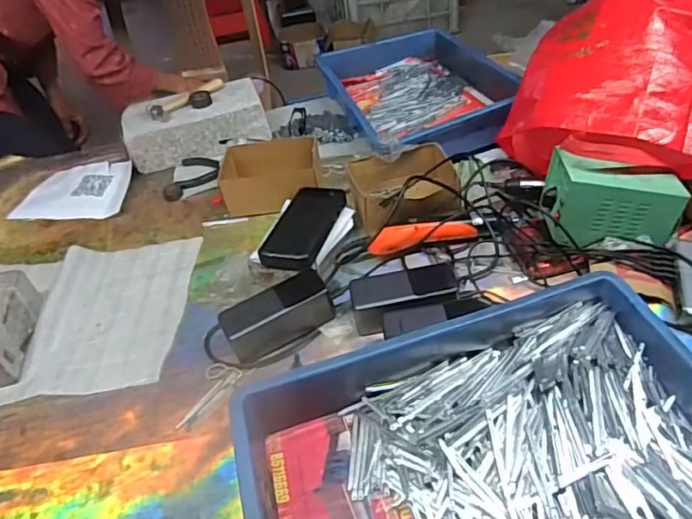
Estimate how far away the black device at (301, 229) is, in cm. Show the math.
Edges: (329, 188), (277, 270)
True size ≈ 13.7 cm
Apparent size = √((329 - 277)² + (270 - 188)²) = 97 px
Focal length ≈ 570 px
Depth = focal length · true size / apparent size = 570 · 13.7 / 97 = 80.5 cm
